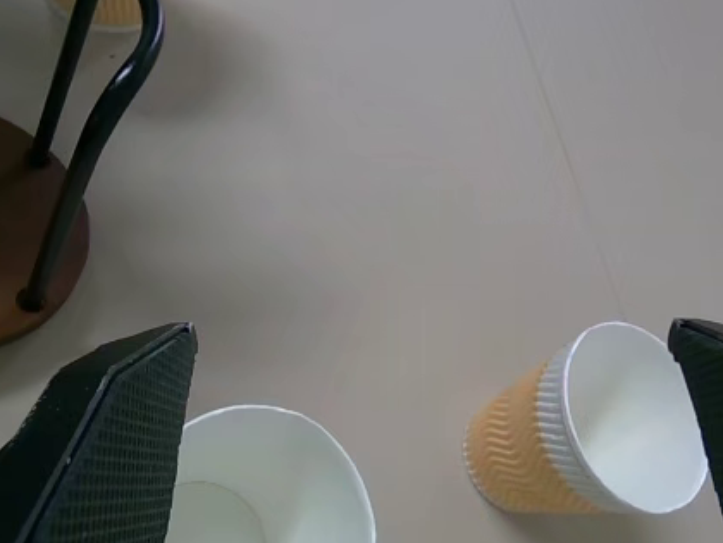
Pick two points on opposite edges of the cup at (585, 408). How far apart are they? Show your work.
Real size ≈ 7.0 cm
Edges: (585, 331), (585, 512)
Size in pixels = 512 − 331 = 181 px
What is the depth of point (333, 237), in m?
0.334
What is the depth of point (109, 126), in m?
0.176
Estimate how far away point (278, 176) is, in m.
0.334
